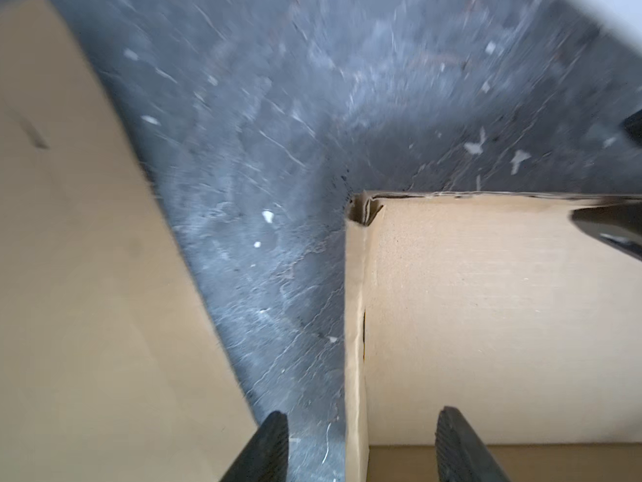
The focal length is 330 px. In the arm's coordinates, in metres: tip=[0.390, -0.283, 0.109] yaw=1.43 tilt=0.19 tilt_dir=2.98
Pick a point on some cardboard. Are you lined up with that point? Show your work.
Cardboard: at (75, 424)
Going straight down, the gripper lands at: (358, 288)
Gap right in the image ≈ -0.181 m
Gap up in the image ≈ -0.087 m
Image right, in the arm's axes = (cos(yaw), sin(yaw)) = (cos(1.43), sin(1.43)) = (0.140, 0.990)
Image up, in the arm's axes = (-sin(yaw), cos(yaw)) = (-0.990, 0.140)
Move = gap right × image right + gap up × image up = -0.181 × (0.140, 0.990) + (-0.087) × (-0.990, 0.140) = (0.061, -0.191) m
Goal = tip + move = (0.390, -0.283) + (0.061, -0.191) = (0.451, -0.474) m
Distance to move = √(0.061² + (-0.191)²) = 0.201 m
Lined up (within 0.02 m)? 0.201 ≥ 0.02, so no
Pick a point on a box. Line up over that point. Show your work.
Box: at (628, 409)
Going straight down, the gripper lands at: (358, 288)
Gap right in the image ≈ 0.180 m
Gap up in the image ≈ -0.086 m
Image right, in the arm's axes = (cos(yaw), sin(yaw)) = (cos(1.43), sin(1.43)) = (0.140, 0.990)
Image up, in the arm's axes = (-sin(yaw), cos(yaw)) = (-0.990, 0.140)
Move = gap right × image right + gap up × image up = 0.180 × (0.140, 0.990) + (-0.086) × (-0.990, 0.140) = (0.110, 0.166) m
Goal = tip + move = (0.390, -0.283) + (0.110, 0.166) = (0.500, -0.117) m
Distance to move = √(0.110² + 0.166²) = 0.199 m
Lined up to begin with (within 0.02 m)? 0.199 ≥ 0.02, so no
